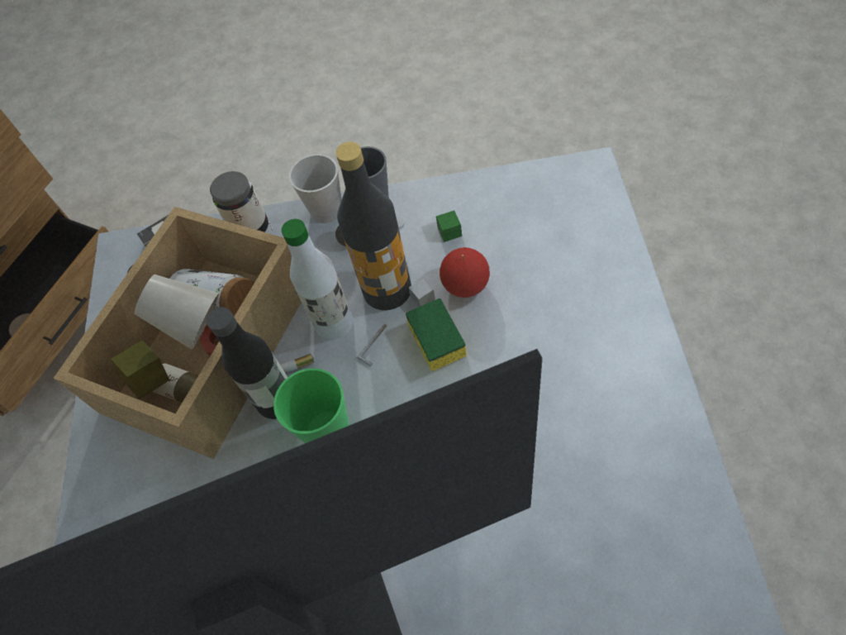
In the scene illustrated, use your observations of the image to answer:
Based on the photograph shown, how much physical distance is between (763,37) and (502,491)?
2.52 meters

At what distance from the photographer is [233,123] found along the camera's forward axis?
2671 millimetres

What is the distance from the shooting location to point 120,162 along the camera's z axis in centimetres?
263.2

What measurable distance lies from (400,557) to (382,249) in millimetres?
394

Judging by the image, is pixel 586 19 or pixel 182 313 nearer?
pixel 182 313

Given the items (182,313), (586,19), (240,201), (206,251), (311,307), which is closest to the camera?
(182,313)

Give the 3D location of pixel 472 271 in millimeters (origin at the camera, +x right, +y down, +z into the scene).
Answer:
(70, -65, 1016)

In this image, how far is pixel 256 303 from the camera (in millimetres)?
971

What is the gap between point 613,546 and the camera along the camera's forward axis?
0.87 m

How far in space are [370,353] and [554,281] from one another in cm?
29.5

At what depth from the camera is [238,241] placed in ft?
3.43

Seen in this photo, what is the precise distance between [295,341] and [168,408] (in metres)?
0.20

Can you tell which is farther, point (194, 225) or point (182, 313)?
point (194, 225)

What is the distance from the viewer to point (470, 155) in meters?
2.46

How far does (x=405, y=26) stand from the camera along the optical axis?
2.85 meters

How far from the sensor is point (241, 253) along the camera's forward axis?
107.9 cm

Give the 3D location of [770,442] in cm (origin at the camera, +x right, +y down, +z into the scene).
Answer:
(90.3, 32.5, 184.9)
